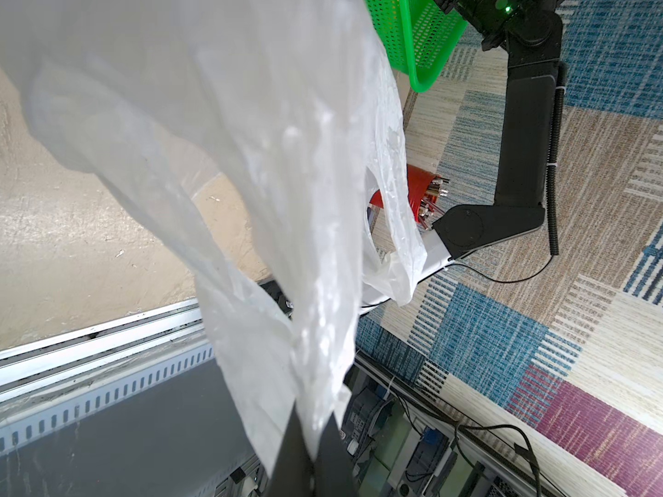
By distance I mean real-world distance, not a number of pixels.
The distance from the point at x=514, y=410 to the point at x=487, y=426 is 7.6cm.
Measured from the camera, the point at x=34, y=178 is 25.1cm away.
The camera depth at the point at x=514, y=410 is 74.2cm.
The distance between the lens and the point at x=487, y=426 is 77.3cm.
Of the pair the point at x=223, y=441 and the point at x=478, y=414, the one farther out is the point at x=478, y=414.
